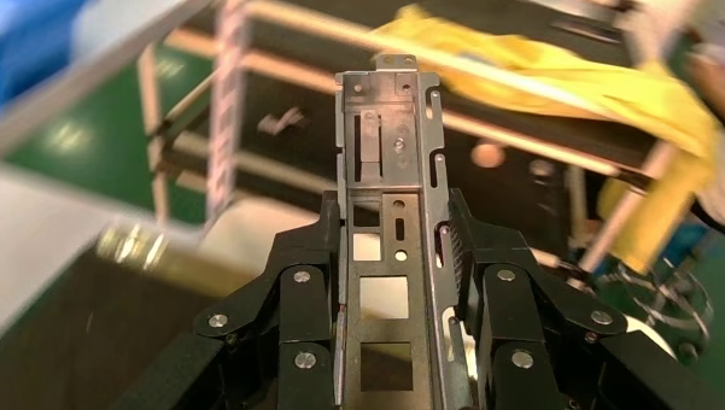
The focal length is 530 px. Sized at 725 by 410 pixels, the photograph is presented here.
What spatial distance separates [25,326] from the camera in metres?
0.453

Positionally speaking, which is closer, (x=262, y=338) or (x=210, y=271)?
(x=262, y=338)

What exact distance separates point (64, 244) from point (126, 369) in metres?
0.220

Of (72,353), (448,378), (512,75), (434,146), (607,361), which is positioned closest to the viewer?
(607,361)

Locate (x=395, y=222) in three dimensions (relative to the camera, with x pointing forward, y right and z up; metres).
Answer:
(0.164, 0.010, -0.005)

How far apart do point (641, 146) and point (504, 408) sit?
106.7 centimetres

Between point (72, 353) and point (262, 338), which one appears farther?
point (72, 353)

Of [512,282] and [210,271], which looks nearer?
[512,282]

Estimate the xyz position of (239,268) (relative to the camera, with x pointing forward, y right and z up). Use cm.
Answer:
(56.8, -13.3, -6.8)

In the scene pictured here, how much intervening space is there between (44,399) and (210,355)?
0.416m

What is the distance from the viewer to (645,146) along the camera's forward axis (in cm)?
100.8

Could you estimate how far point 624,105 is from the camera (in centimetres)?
96.1

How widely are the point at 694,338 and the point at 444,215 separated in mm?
1793

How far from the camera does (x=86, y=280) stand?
49.9cm

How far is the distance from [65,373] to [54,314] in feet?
0.196

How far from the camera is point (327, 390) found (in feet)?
0.293

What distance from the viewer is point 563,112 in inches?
38.89

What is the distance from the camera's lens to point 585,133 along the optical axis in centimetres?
100.8

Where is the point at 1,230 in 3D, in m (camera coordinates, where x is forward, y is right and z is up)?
(0.582, -0.404, -0.029)

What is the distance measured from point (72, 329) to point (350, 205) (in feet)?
1.336

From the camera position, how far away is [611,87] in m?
0.990

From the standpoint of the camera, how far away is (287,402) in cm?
8.7

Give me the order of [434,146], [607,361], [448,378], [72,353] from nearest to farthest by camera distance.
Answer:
[607,361]
[448,378]
[434,146]
[72,353]
